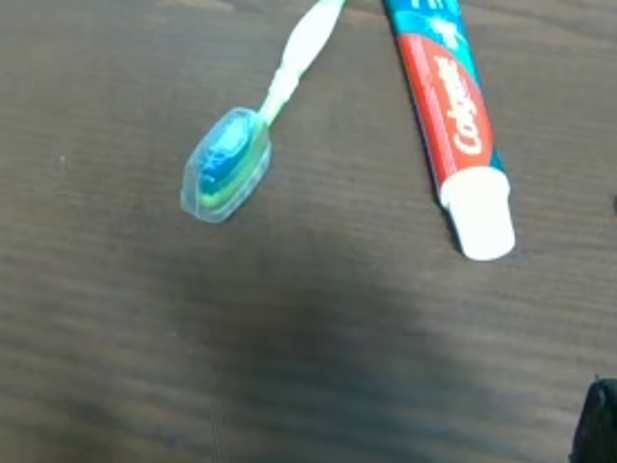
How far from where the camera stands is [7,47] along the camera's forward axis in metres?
0.269

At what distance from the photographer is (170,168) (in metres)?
0.249

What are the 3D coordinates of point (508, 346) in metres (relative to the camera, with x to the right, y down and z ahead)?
(0.059, 0.034, 0.230)

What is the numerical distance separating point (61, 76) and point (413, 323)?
0.515 feet

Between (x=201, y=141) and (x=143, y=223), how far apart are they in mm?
40

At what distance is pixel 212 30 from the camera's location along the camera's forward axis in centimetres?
28.7

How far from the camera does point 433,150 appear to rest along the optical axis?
25.2 cm

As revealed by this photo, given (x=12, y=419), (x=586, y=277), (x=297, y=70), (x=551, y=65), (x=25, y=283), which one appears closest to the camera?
(x=12, y=419)

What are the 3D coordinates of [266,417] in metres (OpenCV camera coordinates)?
(-0.013, 0.052, 0.209)

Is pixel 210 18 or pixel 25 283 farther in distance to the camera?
pixel 210 18

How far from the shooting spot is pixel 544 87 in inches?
11.44

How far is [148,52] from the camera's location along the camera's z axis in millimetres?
277

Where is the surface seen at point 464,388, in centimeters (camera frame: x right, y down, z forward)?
(4.4, 4.5, 22.2)

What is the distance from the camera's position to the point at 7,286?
218 millimetres

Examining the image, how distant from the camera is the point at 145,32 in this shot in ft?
0.926

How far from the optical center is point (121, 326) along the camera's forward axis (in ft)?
0.712

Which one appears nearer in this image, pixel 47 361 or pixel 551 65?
pixel 47 361

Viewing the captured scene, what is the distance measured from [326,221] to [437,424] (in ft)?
0.235

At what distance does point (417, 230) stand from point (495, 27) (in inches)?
4.33

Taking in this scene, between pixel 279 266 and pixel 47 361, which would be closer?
pixel 47 361

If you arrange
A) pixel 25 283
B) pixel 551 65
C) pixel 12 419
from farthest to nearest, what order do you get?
pixel 551 65
pixel 25 283
pixel 12 419

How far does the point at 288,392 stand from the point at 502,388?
62 millimetres
